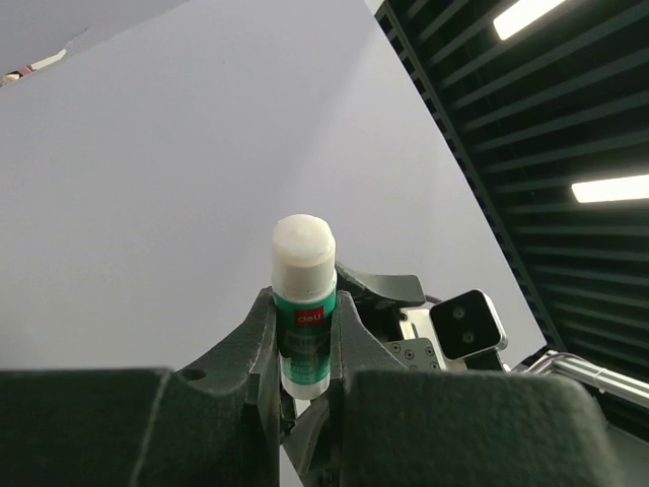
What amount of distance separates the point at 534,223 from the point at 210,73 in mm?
2438

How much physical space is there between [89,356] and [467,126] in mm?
2524

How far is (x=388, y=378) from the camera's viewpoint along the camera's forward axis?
0.114 feet

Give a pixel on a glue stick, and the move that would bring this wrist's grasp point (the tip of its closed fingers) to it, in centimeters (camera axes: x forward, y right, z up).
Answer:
(303, 304), offset (-3.3, 0.0, 0.2)

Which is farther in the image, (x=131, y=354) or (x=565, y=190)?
(x=565, y=190)

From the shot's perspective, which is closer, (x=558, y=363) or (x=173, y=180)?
(x=173, y=180)

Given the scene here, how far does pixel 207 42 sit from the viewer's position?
2.416 ft

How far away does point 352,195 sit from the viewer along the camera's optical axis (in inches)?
31.57

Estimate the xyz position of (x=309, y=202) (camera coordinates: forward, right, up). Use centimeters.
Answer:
(78.5, -3.6, 9.0)

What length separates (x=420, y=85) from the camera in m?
2.718

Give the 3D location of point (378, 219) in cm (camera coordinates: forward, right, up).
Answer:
(81.5, 10.4, 5.9)

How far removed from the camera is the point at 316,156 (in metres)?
0.784

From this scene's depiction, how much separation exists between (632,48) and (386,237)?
5.184 ft

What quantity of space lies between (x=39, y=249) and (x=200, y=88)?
0.403 metres

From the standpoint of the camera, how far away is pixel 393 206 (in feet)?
2.693

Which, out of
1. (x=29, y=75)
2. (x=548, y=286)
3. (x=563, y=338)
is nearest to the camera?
(x=29, y=75)

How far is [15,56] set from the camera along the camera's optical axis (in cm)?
64.7

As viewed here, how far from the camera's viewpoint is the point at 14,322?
679 millimetres
